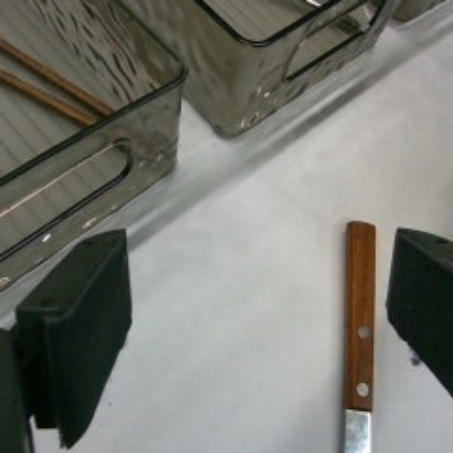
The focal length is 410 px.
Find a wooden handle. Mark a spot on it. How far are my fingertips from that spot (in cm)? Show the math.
Where the fingertips would meet: at (263, 253), depth ≈ 11.4 cm
Wooden handle: at (359, 233), depth ≈ 22.6 cm
Ahead = object depth - fingertip depth = 22.6 - 11.4 = 11.2 cm
Right of the fingertips ≈ 6.3 cm
Down from the fingertips ≈ -0.4 cm
Distance = sqrt(ahead^2 + right^2 + down^2) = sqrt(11.2^2 + 6.3^2 + (-0.4)^2) = 12.9 cm
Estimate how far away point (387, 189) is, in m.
0.253
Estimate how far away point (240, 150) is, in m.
0.250
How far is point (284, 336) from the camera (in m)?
0.210
